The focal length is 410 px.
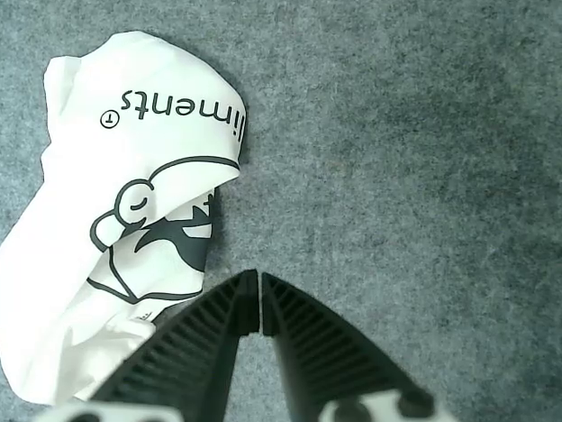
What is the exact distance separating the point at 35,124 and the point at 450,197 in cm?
28.8

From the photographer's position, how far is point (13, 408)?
0.30 metres

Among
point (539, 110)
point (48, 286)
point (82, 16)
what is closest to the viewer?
point (48, 286)

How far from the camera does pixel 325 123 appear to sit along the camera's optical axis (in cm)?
26.2

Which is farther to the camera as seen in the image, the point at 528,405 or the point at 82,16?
the point at 82,16

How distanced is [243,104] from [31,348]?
0.19 meters

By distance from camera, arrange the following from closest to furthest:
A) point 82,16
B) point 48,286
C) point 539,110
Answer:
point 48,286 → point 539,110 → point 82,16

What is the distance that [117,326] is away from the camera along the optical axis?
242 mm

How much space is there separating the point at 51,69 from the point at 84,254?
13.2 centimetres

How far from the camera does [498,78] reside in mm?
248

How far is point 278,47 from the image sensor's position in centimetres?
26.4

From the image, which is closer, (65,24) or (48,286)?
(48,286)

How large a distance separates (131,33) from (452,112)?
0.21m

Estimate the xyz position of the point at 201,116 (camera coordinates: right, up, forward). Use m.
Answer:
(-0.048, 0.057, 0.247)

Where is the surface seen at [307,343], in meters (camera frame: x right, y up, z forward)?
(0.006, -0.032, 0.098)

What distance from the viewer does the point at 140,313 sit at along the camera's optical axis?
0.24 metres

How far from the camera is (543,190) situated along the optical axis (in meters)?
0.25

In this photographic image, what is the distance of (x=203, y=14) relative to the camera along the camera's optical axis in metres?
0.27

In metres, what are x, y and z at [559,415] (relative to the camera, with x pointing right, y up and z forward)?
(0.175, -0.128, 0.253)

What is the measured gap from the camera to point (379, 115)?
0.26 m

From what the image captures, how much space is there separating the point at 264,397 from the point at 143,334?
9.3cm

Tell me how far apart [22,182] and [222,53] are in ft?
0.56

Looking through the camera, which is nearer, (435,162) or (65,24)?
(435,162)
